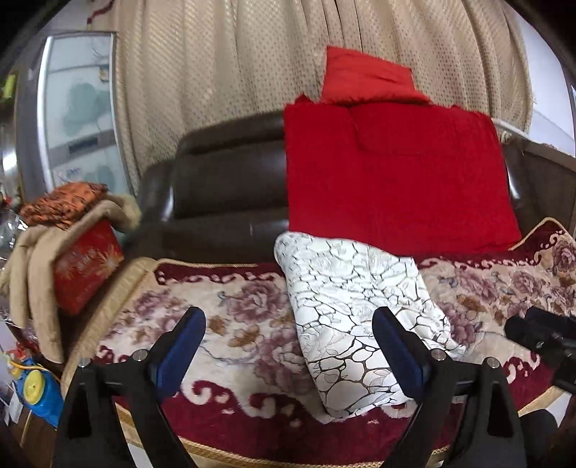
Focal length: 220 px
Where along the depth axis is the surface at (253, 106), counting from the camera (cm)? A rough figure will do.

Roughly 84 cm.

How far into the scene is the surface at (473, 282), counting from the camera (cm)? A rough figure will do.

It's 38 cm away.

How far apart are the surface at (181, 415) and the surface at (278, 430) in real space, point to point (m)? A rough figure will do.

Best guess: 0.16 m.

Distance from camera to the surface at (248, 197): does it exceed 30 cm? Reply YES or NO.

YES.

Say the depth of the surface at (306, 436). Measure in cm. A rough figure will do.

Approximately 21 cm.

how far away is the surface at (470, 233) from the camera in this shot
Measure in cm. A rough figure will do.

Roughly 56 cm.

